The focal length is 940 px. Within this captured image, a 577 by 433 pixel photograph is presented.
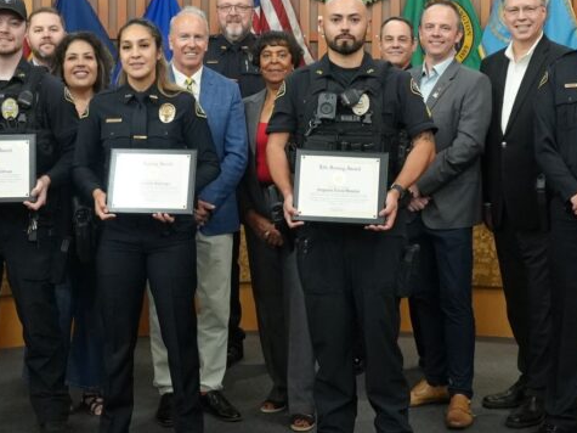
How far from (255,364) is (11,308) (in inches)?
57.6

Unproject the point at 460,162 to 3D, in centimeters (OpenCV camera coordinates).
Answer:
(73, -23, 396)

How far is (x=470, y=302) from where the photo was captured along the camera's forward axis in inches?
161

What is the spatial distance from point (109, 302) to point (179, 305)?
263 mm

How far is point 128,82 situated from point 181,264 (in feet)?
2.42

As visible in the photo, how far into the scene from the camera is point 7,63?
151 inches

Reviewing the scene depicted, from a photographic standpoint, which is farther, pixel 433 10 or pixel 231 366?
pixel 231 366

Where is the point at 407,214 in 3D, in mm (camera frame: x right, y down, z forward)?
(460, -7, 3600)

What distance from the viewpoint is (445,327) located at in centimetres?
420

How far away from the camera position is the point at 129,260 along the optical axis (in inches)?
142

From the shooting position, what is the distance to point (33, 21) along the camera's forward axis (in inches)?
187

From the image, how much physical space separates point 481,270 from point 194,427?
251cm

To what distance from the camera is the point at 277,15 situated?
697 cm

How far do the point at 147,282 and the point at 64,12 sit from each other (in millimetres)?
3720

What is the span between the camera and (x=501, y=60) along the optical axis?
165 inches

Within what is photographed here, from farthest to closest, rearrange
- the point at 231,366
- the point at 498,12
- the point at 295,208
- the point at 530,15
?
the point at 498,12 → the point at 231,366 → the point at 530,15 → the point at 295,208

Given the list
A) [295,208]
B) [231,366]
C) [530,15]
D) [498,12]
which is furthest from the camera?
[498,12]

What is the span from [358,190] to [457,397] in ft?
4.29

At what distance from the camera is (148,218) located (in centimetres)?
362

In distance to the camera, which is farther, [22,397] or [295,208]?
[22,397]

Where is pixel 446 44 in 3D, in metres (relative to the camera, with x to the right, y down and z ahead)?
(0.69, -0.75, 4.05)

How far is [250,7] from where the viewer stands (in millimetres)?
4956

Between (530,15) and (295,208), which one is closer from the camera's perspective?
(295,208)
